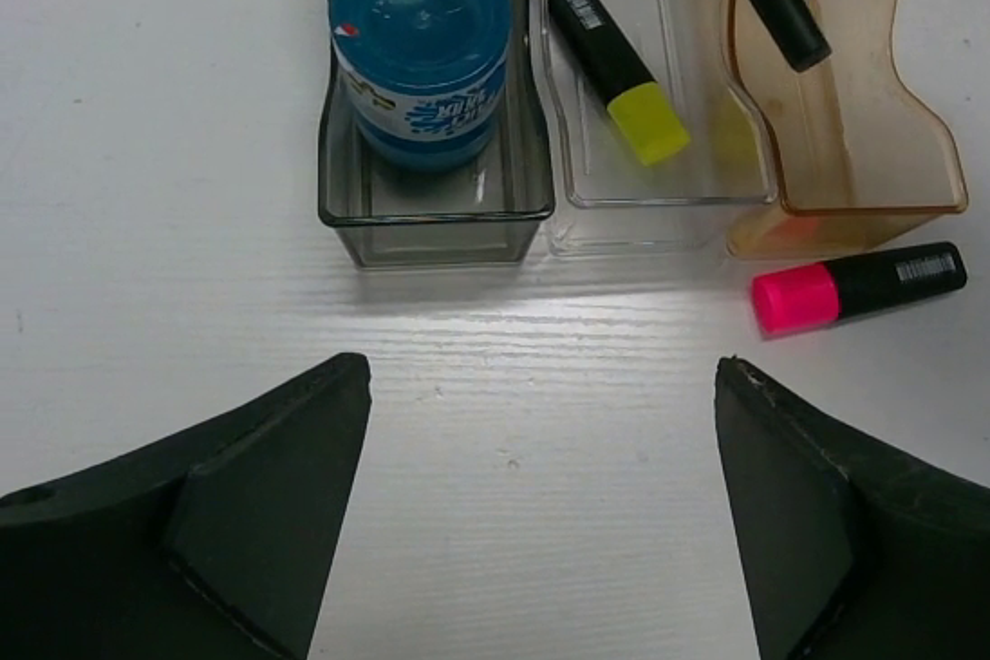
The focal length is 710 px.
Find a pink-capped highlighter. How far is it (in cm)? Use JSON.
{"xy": [808, 297], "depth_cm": 31.0}
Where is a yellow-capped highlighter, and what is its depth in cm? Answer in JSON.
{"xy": [616, 71], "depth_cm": 32.0}
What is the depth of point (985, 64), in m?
0.377
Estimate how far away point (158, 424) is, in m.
0.271
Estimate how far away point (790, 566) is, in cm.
9.8
